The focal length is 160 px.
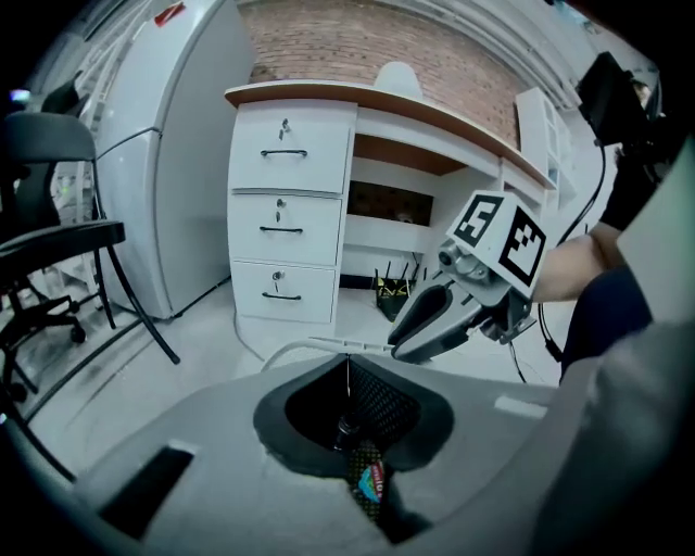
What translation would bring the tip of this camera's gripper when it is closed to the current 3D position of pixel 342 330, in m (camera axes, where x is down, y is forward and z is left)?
(0.166, 0.504, 0.027)

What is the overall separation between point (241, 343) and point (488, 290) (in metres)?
0.613

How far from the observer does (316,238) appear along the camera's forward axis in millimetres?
411

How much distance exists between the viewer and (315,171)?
1.134 feet

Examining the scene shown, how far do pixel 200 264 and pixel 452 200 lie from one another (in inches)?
47.69

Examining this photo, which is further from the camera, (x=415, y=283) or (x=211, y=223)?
(x=415, y=283)

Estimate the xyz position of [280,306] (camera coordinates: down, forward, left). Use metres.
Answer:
(0.098, 0.467, 0.201)

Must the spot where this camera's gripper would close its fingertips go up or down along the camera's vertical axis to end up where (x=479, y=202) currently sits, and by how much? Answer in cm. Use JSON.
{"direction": "up", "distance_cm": 12.6}

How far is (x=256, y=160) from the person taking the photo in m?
0.321

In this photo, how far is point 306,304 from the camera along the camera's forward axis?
0.471 m

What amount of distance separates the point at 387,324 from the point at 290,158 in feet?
2.242

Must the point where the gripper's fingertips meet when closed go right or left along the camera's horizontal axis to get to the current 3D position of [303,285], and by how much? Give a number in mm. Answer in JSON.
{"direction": "left", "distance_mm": 131}

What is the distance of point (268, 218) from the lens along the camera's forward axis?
382 millimetres

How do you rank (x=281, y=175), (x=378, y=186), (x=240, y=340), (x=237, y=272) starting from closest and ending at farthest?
(x=281, y=175), (x=237, y=272), (x=240, y=340), (x=378, y=186)

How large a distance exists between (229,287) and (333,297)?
67.6cm

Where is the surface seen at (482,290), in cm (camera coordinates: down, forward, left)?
(1.4, 11.9, -11.8)

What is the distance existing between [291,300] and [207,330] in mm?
359

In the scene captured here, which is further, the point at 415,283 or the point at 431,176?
the point at 415,283

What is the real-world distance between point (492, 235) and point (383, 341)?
550mm

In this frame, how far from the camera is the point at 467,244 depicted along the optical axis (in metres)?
0.133

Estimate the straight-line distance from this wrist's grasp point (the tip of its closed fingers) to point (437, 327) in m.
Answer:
0.083

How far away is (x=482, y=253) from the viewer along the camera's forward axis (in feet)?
0.371

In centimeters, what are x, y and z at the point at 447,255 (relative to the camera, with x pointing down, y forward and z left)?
(-1.9, 15.6, -10.5)

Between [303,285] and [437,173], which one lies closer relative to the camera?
[303,285]

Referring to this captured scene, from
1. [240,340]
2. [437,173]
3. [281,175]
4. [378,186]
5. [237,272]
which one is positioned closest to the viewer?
[281,175]

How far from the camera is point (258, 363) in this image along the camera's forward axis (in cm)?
40.3

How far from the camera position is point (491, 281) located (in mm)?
116
